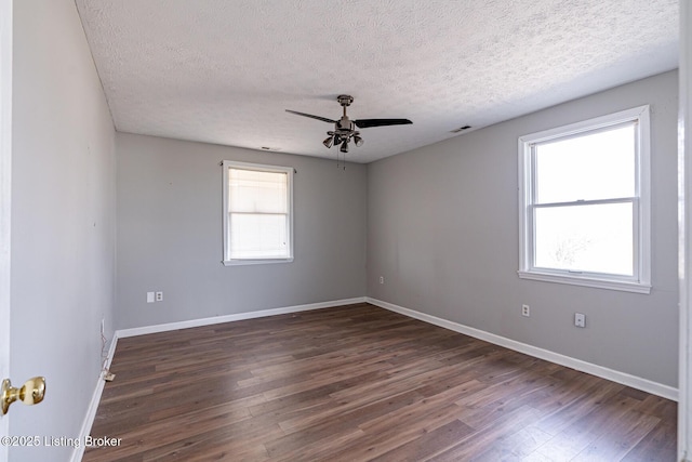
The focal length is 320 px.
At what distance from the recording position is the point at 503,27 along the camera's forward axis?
203 centimetres

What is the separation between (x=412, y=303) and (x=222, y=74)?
13.0 feet

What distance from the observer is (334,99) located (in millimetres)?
3070

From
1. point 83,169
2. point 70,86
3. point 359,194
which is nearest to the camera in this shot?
point 70,86

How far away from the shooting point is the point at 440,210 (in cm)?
453

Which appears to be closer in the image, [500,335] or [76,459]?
[76,459]

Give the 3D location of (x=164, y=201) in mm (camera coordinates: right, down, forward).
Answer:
(-2391, -385, 4270)

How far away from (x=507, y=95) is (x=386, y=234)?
2979 mm

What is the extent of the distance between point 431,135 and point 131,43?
131 inches

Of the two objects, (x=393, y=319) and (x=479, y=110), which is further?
(x=393, y=319)

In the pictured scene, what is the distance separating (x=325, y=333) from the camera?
4.16 metres

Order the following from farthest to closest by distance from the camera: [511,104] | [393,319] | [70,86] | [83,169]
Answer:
[393,319], [511,104], [83,169], [70,86]

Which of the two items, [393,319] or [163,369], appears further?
[393,319]

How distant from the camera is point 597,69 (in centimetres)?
253

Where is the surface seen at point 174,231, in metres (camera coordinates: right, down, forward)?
(-2.30, 0.00, 4.34)

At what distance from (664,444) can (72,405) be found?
352 centimetres

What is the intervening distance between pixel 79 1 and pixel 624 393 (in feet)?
15.1

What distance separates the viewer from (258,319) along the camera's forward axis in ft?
15.6

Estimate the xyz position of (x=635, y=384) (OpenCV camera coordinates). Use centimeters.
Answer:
(241, 128, 270)

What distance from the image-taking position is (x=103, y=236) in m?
2.91

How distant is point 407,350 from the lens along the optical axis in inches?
142

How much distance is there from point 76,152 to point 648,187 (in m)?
4.08

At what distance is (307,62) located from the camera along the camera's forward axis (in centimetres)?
241
